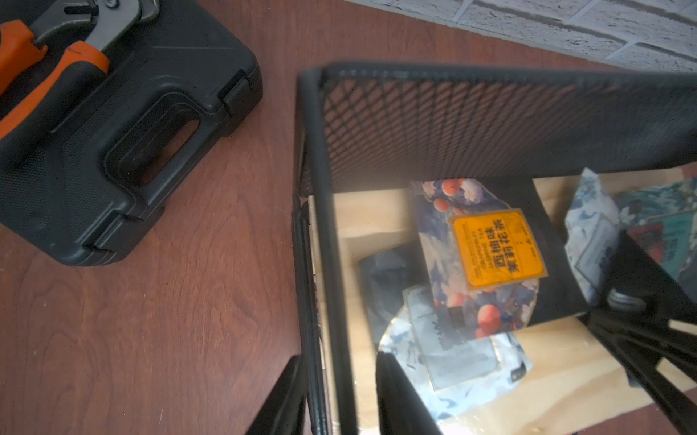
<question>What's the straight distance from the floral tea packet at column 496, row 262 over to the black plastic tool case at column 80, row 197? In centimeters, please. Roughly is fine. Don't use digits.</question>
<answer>thirty-one centimetres</answer>
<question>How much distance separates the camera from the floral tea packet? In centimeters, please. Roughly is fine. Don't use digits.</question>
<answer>fifteen centimetres</answer>
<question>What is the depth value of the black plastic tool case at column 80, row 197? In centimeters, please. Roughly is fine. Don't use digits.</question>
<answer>nineteen centimetres</answer>
